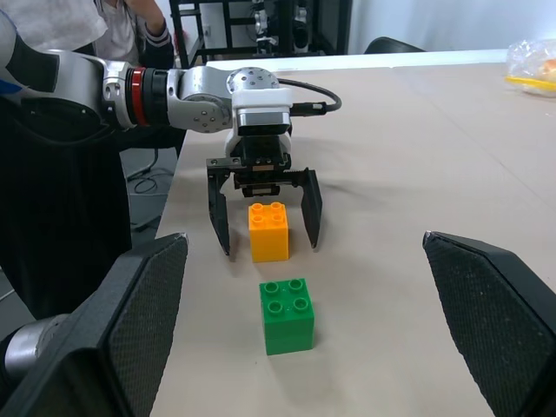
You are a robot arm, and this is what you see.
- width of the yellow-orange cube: 0.029 metres
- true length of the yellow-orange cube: 0.045 metres
